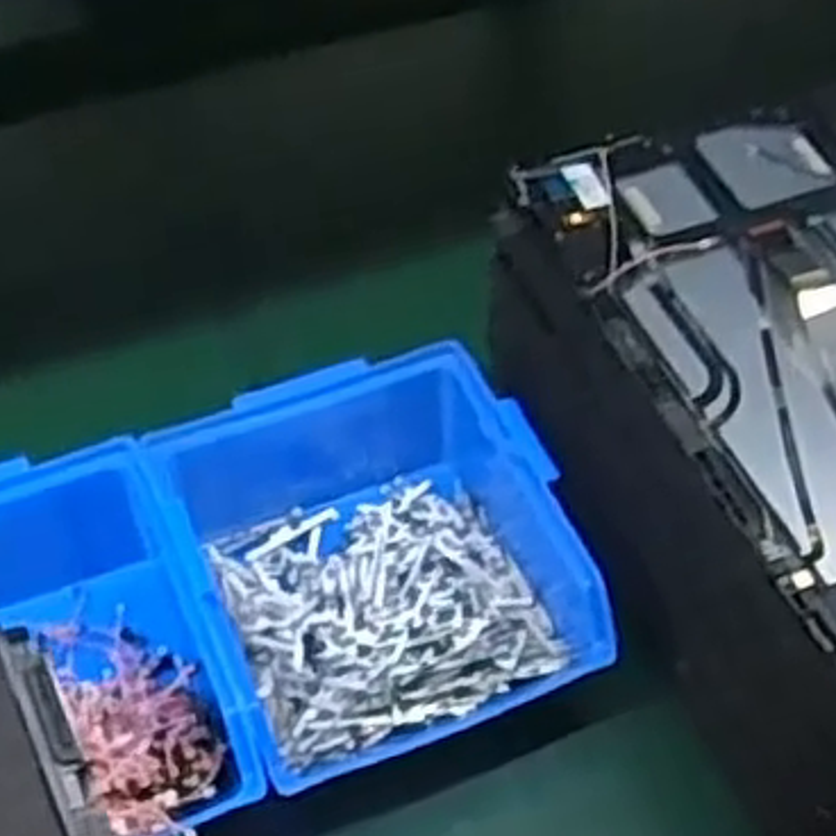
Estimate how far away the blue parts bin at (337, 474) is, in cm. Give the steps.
Edge pixels: (318, 370), (464, 732)
Real span ~ 13.9 cm
Apparent span = sqrt((464 - 318)**2 + (732 - 370)**2) = 390 px
Focal length ~ 1410 px
Distance from the camera = focal length * real span / apparent span = 1410 * 13.9 / 390 = 50.3 cm
